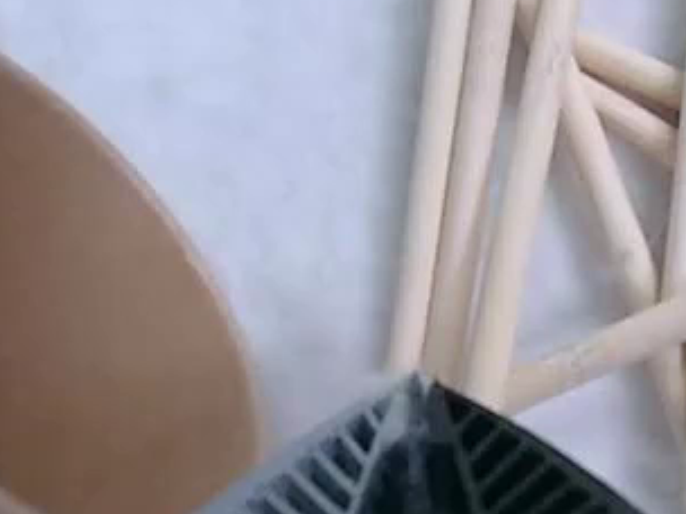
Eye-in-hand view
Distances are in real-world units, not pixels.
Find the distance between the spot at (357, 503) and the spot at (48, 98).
7.3 cm
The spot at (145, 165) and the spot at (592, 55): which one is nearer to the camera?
the spot at (592, 55)
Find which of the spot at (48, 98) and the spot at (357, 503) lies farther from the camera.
the spot at (48, 98)
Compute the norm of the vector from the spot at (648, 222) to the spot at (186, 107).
7.4 cm
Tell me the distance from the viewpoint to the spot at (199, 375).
15.2 cm
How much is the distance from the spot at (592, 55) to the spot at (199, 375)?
7.3 cm
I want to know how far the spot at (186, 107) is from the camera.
16.3 cm
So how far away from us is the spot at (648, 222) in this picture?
13.9 cm
